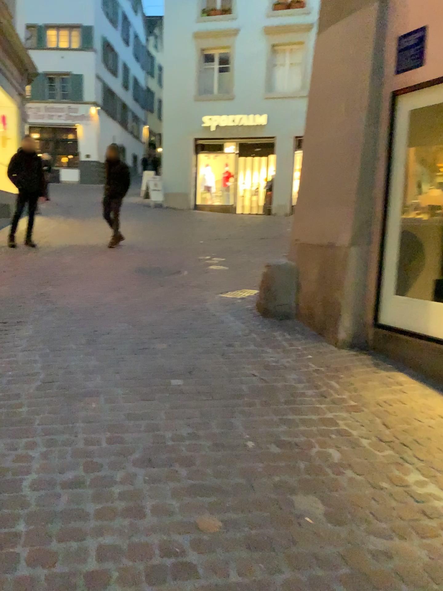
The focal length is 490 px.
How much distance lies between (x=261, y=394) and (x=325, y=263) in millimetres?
1650

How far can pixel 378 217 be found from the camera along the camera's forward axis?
3.88 metres

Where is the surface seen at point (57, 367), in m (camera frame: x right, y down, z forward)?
(-1.02, 0.49, 3.07)

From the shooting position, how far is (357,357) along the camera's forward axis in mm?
3740

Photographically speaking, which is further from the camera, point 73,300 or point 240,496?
point 73,300

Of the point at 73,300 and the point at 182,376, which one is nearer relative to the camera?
the point at 182,376

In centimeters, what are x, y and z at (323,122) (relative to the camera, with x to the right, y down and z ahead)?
(90, -146, 428)

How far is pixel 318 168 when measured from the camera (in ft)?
14.2

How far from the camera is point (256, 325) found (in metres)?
4.24

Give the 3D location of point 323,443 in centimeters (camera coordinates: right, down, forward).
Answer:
(52, 78, 247)

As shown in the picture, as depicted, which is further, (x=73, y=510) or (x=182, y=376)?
(x=182, y=376)

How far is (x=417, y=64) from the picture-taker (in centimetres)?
353

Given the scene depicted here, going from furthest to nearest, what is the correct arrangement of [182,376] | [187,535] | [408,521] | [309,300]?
[309,300], [182,376], [408,521], [187,535]

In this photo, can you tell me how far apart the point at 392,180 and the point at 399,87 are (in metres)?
0.67

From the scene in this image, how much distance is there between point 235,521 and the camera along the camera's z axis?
1827mm

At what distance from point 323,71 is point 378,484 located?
3501mm

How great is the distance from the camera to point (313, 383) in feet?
10.5

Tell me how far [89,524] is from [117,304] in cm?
288

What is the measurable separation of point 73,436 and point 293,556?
45.0 inches

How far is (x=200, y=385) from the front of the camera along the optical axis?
2990mm

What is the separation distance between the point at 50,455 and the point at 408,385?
2.29m

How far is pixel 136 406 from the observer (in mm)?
2654

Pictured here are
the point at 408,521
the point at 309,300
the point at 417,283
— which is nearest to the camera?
the point at 408,521
